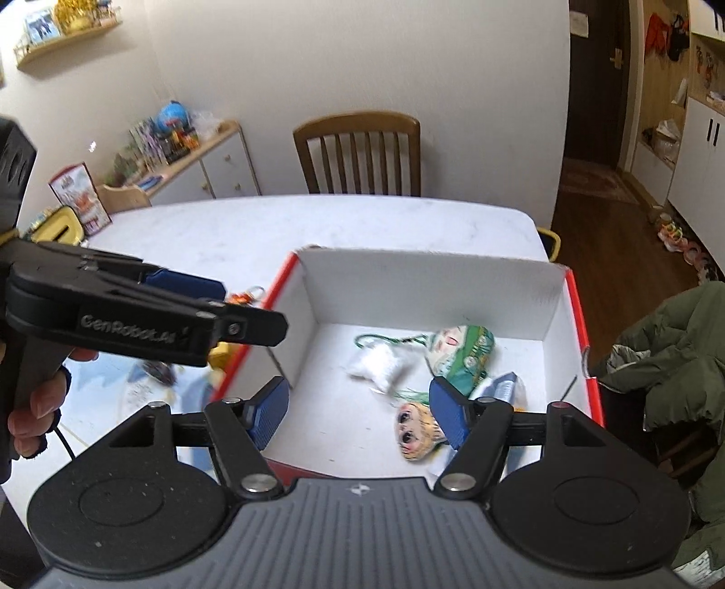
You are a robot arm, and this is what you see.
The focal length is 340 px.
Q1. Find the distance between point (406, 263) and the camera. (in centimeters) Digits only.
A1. 32.6

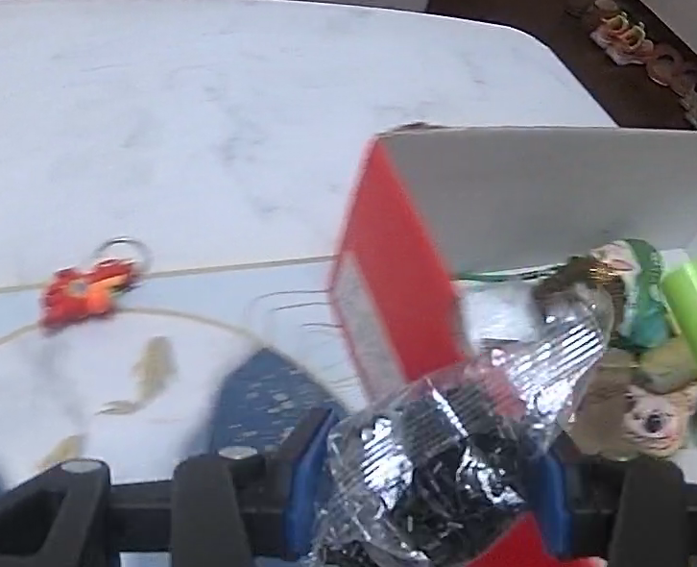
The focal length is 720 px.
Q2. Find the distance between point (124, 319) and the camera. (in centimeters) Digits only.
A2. 35.6

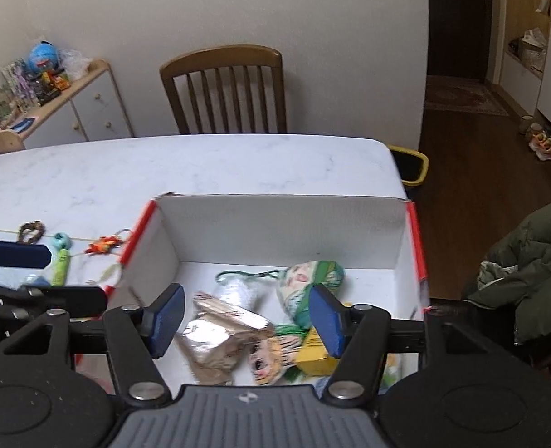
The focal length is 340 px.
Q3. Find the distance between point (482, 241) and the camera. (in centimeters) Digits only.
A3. 133.7

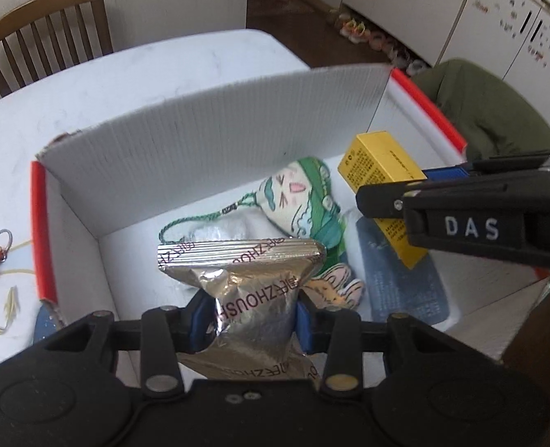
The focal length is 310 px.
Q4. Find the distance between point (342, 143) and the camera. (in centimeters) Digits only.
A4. 29.1

